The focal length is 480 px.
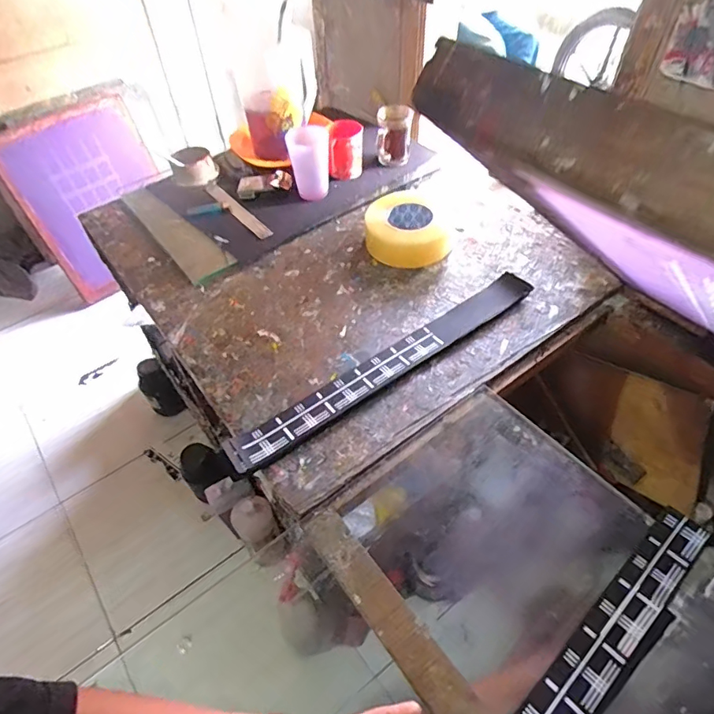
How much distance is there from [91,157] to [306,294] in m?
1.259

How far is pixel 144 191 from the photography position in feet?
3.280

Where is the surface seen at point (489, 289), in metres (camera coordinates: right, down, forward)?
(0.203, -0.102, 0.753)

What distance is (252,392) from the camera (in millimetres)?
647

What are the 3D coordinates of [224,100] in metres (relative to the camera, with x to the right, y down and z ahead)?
(-0.527, -1.016, 1.965)

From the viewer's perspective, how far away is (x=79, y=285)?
1685 millimetres

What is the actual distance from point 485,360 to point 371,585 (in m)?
0.339

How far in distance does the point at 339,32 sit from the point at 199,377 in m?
0.944

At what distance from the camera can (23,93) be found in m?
1.627

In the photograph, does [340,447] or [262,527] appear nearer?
[340,447]

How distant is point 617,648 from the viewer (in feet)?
1.424

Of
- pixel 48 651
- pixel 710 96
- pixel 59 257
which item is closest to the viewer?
pixel 710 96

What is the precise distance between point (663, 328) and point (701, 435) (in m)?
0.284

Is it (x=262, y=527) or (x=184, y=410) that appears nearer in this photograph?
(x=262, y=527)

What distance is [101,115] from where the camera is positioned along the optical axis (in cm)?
159.1

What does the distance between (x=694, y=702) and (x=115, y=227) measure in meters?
1.080

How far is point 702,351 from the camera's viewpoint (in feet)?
2.179

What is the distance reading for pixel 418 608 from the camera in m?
1.007

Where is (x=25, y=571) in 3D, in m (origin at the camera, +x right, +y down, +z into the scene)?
(-1.101, 0.715, 1.536)

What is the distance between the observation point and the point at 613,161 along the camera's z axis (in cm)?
20.4

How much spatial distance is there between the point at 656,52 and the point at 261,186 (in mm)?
651

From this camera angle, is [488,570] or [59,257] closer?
[488,570]

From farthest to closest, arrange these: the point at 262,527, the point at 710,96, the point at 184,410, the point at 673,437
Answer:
the point at 184,410 > the point at 262,527 > the point at 673,437 > the point at 710,96
